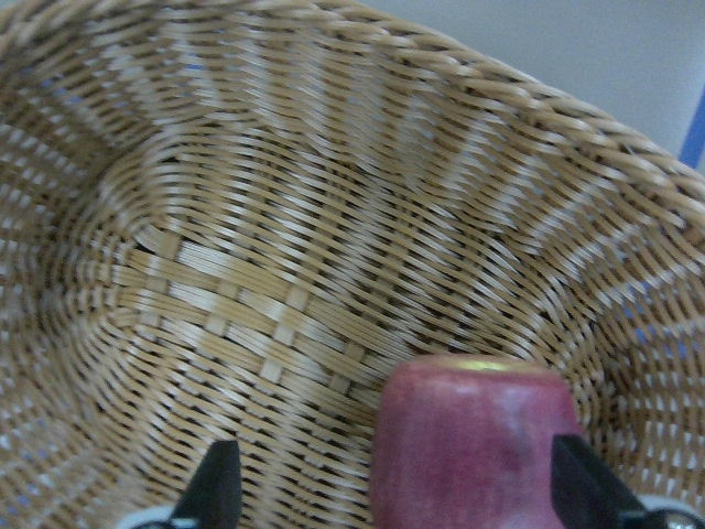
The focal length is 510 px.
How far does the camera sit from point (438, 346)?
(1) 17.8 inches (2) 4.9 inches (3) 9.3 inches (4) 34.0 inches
3
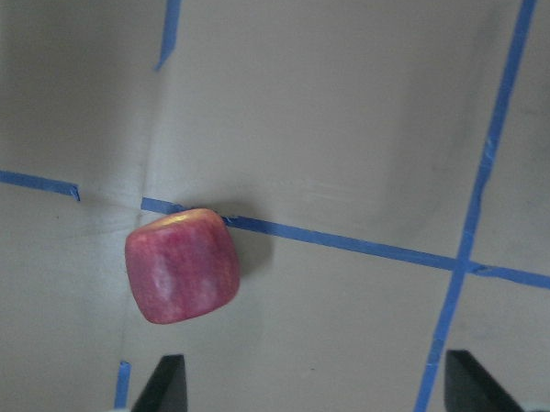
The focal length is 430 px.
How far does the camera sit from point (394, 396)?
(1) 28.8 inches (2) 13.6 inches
2
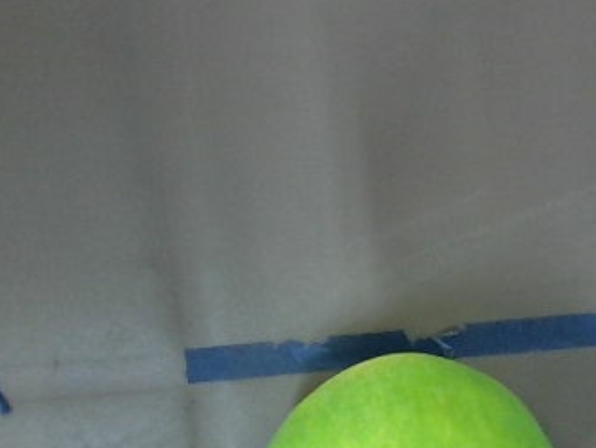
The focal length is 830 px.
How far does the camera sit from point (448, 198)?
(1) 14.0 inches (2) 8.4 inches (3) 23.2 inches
2
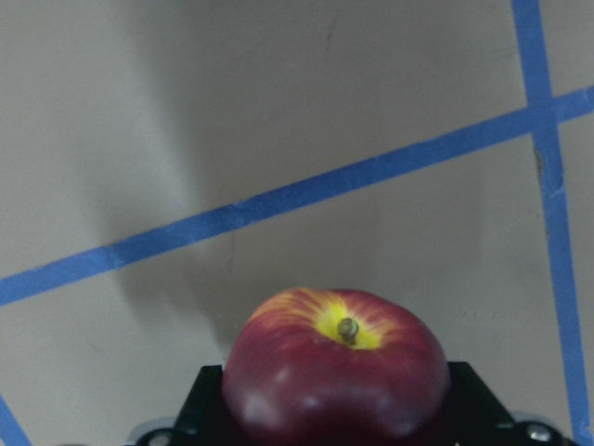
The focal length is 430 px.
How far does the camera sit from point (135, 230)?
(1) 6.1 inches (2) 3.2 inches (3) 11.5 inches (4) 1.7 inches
1
